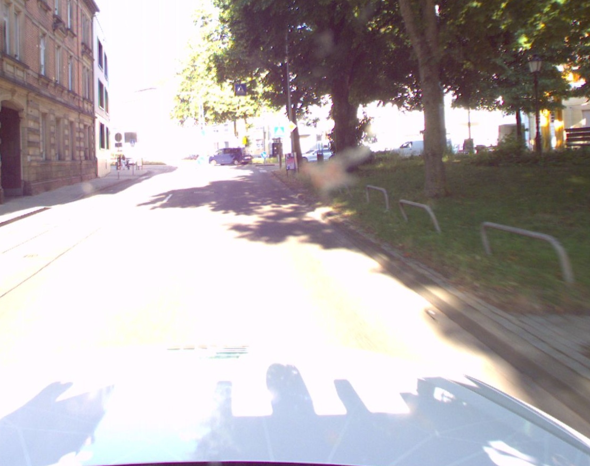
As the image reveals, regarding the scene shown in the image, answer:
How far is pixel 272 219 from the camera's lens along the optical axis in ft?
38.8

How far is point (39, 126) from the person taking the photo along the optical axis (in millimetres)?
20491

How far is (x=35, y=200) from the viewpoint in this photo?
683 inches

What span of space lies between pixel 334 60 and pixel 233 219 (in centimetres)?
1173

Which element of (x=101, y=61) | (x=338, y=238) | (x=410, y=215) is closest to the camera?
(x=338, y=238)

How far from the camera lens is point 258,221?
1142cm

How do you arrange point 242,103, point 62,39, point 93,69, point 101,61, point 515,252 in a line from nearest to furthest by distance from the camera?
1. point 515,252
2. point 62,39
3. point 93,69
4. point 101,61
5. point 242,103

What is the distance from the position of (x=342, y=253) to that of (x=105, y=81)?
1447 inches

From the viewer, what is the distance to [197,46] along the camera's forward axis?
6260cm

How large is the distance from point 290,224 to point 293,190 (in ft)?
27.9

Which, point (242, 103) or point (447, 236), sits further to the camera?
point (242, 103)

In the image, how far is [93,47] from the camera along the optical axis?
31517mm

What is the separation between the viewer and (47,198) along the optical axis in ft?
60.1

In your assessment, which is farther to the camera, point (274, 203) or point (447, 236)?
point (274, 203)

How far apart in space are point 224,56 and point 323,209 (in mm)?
18953

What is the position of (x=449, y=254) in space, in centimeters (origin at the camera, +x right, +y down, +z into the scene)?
(180, 21, 691)

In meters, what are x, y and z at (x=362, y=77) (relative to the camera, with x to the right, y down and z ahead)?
(2.79, -6.65, 22.43)

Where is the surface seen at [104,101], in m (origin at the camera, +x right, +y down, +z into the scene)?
(-14.98, -10.00, 37.64)

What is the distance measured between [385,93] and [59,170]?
15.6m

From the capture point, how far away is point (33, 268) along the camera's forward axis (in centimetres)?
678

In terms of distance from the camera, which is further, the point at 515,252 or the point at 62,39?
the point at 62,39

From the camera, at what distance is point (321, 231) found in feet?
33.4

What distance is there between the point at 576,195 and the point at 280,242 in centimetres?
540
